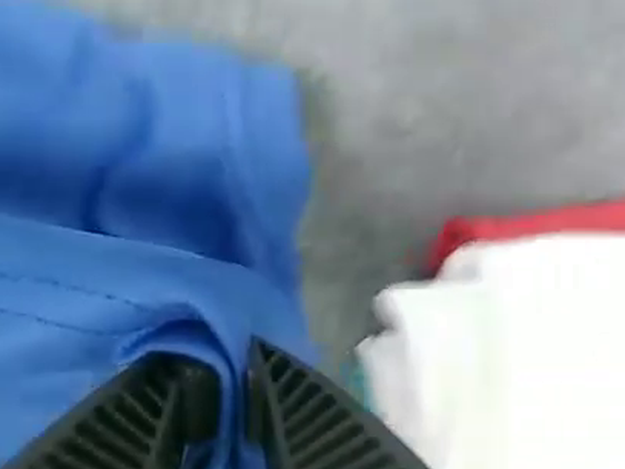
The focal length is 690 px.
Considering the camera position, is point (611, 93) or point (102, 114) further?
point (611, 93)

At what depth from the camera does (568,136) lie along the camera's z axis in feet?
1.039

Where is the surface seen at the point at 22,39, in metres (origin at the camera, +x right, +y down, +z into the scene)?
(-0.096, -0.065, 0.227)

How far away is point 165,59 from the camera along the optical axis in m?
0.241

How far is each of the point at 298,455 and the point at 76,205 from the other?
156 mm

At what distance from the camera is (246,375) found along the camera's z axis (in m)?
0.129

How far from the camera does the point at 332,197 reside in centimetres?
28.1

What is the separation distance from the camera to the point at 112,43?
0.780 ft

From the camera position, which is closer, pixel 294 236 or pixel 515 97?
pixel 294 236

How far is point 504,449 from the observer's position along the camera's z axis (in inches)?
8.33

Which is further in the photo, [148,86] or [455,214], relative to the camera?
[455,214]

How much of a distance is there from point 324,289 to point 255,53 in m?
0.098

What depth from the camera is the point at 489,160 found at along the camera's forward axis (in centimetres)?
30.4

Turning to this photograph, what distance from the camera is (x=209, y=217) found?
0.789 ft

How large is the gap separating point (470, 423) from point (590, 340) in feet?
0.182

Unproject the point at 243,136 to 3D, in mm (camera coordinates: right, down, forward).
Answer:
(-24, -35, 243)

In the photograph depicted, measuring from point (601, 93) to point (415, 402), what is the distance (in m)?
0.190

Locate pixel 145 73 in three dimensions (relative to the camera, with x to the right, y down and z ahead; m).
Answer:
(-0.058, -0.056, 0.238)

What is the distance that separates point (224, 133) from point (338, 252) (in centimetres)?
7.2

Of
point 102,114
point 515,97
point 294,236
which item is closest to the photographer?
point 102,114

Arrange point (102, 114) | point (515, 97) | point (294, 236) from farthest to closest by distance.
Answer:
1. point (515, 97)
2. point (294, 236)
3. point (102, 114)

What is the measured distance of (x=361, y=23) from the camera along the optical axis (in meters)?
0.287

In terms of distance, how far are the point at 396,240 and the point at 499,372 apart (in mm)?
87
